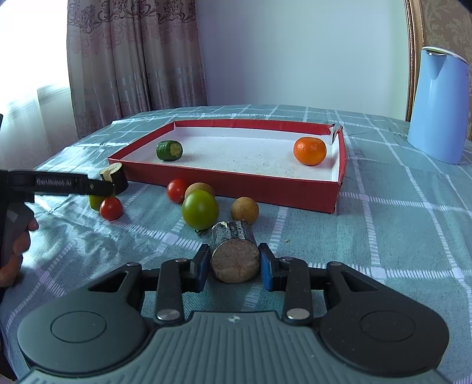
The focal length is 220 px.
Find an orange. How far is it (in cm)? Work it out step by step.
Position in the image: (310, 151)
Edges: (309, 136), (309, 166)
Size in the image = 166 − 136 = 30 px
True size ≈ 4.0 cm
Depth = focal length × true size / size in the image = 220 × 4.0 / 30 = 29.3 cm
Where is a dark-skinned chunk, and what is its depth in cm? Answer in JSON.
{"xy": [234, 254], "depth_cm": 12.3}
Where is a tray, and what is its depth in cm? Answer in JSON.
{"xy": [236, 177], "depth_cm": 21.5}
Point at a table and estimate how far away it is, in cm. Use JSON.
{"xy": [398, 236], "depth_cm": 16.1}
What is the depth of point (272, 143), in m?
0.357
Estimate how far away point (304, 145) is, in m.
0.275
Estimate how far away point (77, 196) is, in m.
0.273
